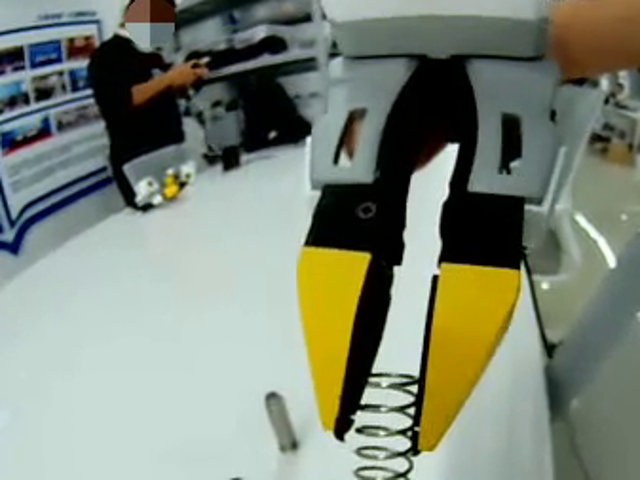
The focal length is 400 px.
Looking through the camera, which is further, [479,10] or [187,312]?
[187,312]

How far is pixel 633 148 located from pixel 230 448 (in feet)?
15.981

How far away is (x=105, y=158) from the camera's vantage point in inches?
97.12

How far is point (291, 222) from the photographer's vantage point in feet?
2.657

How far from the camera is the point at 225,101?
2748 millimetres

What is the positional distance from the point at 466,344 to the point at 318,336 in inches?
1.47

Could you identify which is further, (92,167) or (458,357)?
(92,167)

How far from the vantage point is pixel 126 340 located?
486 mm

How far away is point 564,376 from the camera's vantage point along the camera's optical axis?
0.972 ft

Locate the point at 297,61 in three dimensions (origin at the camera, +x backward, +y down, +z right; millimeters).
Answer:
(-2376, -1135, -166)

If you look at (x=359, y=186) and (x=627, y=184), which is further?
(x=627, y=184)

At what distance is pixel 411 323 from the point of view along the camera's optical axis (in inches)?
16.85

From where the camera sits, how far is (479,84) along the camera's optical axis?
0.401 ft

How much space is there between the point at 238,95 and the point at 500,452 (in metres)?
2.777

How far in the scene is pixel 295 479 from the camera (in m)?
0.262

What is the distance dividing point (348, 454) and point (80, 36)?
9.609 feet

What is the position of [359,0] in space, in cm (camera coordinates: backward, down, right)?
(-11.9, -8.2, 1.1)

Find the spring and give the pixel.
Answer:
(382, 467)
